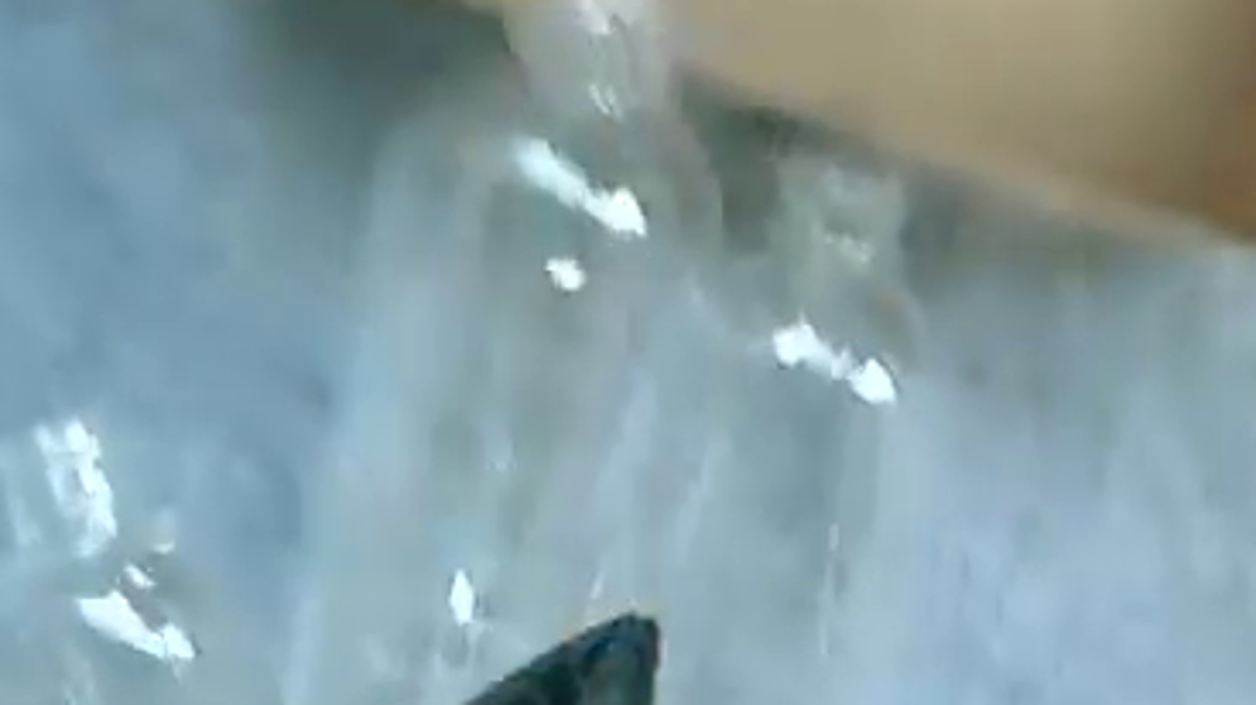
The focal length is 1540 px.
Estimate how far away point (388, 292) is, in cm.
22.9
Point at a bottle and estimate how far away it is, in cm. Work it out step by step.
Position in the image: (484, 501)
Opposite edges: (357, 343), (666, 406)
Size in pixels = √((666 − 357)² + (406 − 343)²) = 315 px
True size ≈ 4.7 cm
Depth = focal length × true size ÷ size in pixels = 1540 × 4.7 ÷ 315 = 23.0 cm
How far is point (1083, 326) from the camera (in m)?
0.235
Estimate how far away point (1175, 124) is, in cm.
23.1
